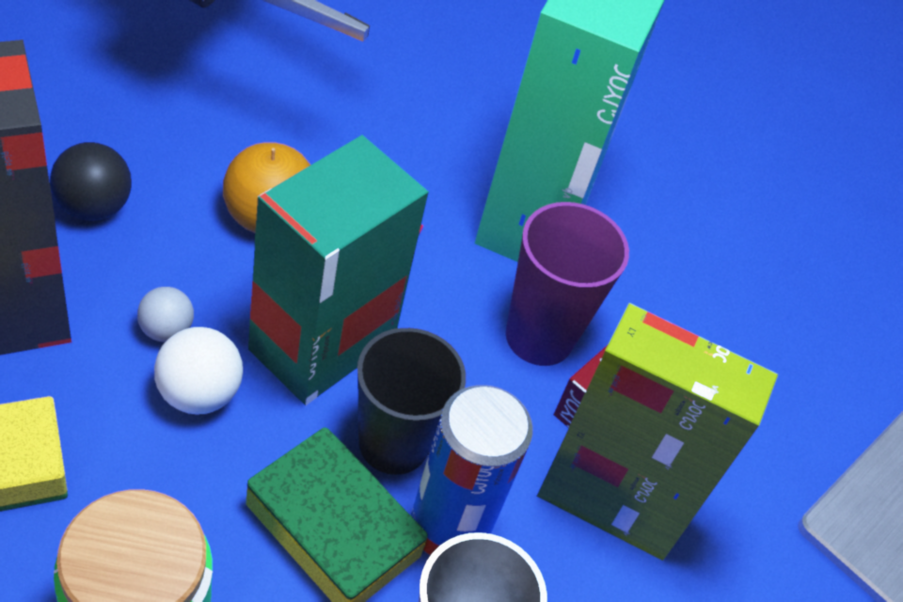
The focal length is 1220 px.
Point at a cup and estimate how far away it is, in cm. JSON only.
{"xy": [555, 301], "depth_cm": 80.7}
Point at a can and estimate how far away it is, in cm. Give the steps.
Location: (471, 464)
Edge pixels: (427, 460), (510, 485)
Apparent span = sqrt((510 - 427)^2 + (485 - 460)^2) = 87 px
Actual span ≈ 5.1 cm
Depth = focal length * actual span / apparent span = 1220 * 5.1 / 87 = 71.5 cm
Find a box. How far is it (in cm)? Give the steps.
Location: (564, 111)
Edge pixels: (516, 102), (611, 139)
Apparent span = sqrt((611 - 516)^2 + (139 - 102)^2) = 102 px
Actual span ≈ 6.8 cm
Depth = focal length * actual span / apparent span = 1220 * 6.8 / 102 = 81.3 cm
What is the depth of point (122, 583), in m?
0.635
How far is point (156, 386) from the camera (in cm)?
81.7
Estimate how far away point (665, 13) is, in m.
1.150
